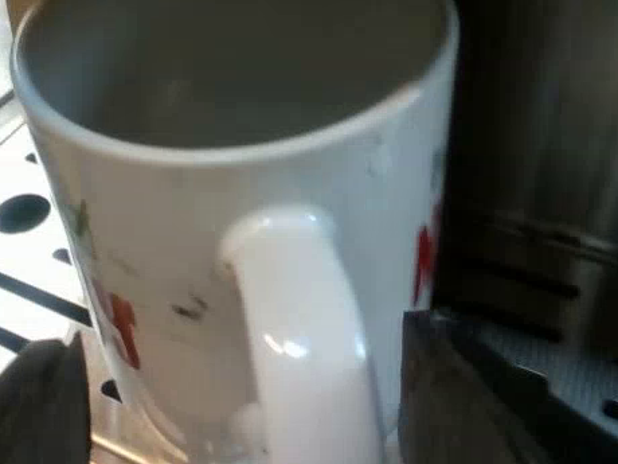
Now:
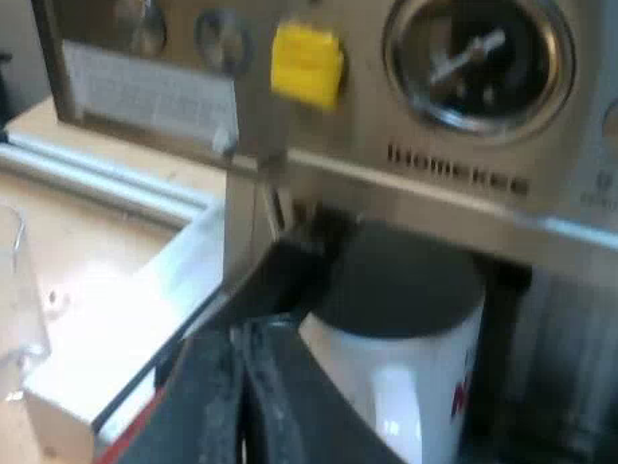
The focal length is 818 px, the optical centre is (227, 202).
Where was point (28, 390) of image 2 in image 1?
out of view
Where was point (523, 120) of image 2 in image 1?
out of view
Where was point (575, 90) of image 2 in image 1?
out of view
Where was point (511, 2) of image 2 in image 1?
out of view
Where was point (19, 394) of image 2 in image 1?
out of view
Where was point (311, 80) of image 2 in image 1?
out of view
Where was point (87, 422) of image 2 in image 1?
out of view
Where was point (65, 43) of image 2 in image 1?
out of view
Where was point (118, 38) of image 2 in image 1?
out of view
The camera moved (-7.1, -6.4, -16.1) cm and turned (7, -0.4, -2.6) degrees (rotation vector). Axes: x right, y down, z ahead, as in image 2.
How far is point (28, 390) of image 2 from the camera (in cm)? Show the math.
Same point in image 1: out of view, so can't triangulate
Depth ≈ 43.9 cm
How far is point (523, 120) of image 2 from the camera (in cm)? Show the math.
Same point in image 1: out of view, so can't triangulate
Depth ≈ 20.8 cm
